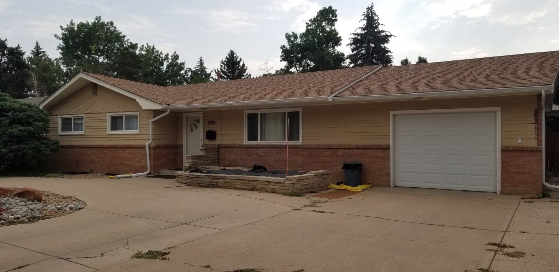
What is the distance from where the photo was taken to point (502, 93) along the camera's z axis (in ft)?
31.7

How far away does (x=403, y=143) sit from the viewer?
11.6 metres

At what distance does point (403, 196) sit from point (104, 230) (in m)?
6.99

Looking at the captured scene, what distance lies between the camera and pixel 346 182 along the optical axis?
38.5 ft

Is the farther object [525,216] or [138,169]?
[138,169]

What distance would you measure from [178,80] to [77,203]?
43.1m

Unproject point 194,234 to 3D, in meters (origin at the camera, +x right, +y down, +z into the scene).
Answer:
(-1.37, 1.58, 6.47)

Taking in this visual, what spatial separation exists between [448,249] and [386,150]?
20.9 ft

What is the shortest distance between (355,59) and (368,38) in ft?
8.97

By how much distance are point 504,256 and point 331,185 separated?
6.90 meters

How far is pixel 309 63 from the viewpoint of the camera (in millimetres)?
42562

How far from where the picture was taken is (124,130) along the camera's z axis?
52.7ft

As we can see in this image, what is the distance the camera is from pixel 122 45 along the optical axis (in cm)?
5144

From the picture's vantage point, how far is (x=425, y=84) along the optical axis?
11.2m

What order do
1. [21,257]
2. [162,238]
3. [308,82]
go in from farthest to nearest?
[308,82] > [162,238] > [21,257]

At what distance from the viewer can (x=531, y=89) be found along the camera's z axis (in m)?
9.09

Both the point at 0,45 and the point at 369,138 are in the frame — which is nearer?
the point at 369,138

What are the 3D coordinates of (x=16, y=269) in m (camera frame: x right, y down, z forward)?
(-3.14, 1.59, 4.79)

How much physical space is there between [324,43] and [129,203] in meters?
36.3

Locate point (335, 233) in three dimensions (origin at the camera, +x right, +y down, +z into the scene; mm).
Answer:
(898, 1559, 6398)

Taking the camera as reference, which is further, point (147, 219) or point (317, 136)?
point (317, 136)

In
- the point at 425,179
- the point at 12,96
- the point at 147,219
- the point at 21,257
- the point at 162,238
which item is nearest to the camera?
the point at 21,257

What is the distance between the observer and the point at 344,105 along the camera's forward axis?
12.4 m
